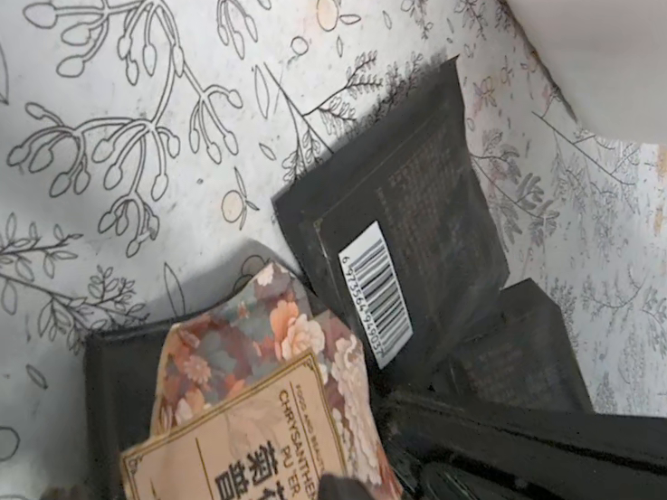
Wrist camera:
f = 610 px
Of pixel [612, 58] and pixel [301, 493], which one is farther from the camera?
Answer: pixel [612, 58]
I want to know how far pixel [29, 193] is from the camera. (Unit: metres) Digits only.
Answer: 0.095
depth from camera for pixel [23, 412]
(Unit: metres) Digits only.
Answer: 0.102
